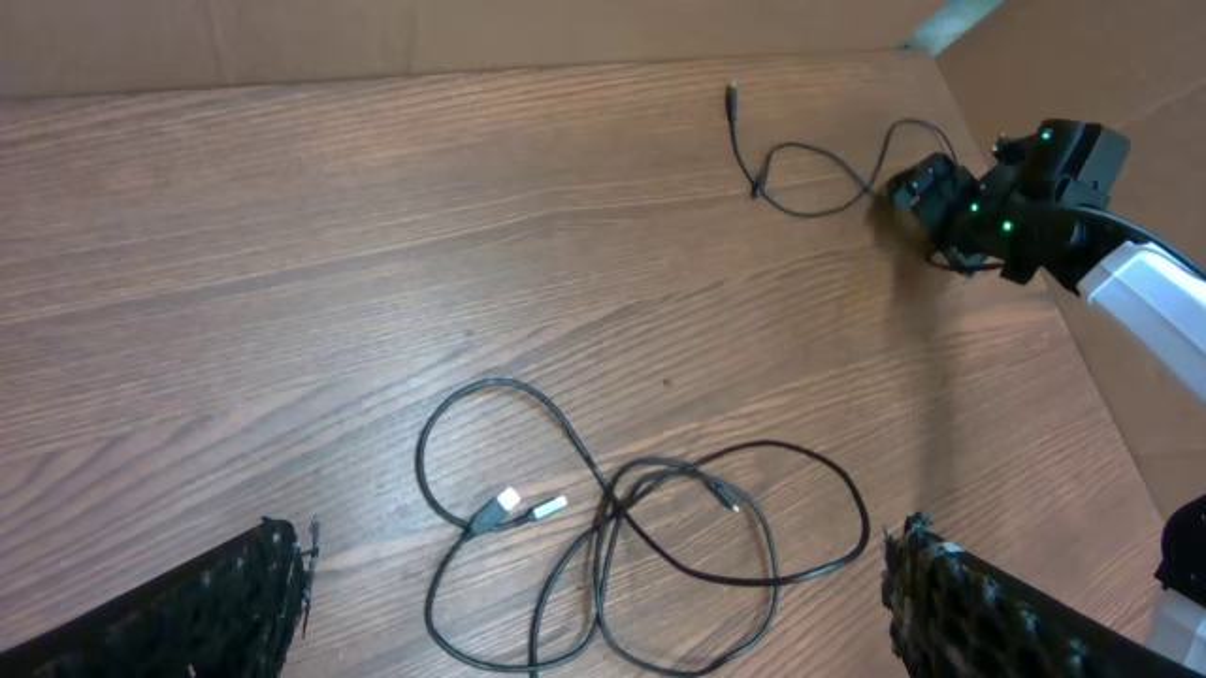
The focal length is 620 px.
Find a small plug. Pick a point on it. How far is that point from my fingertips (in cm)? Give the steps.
Where the fingertips would meet: at (599, 556), depth ≈ 9.5 cm
Small plug: at (492, 515), depth ≈ 45.9 cm
Ahead = object depth − fingertip depth = 45.9 − 9.5 = 36.4 cm
Right of the fingertips ≈ -8.4 cm
Down from the fingertips ≈ 9.8 cm
Total distance = √(ahead² + right² + down²) = √(36.4² + (-8.4)² + 9.8²) = 38.6 cm
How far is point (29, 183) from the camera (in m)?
0.413
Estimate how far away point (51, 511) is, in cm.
36.9
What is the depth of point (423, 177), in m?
0.522
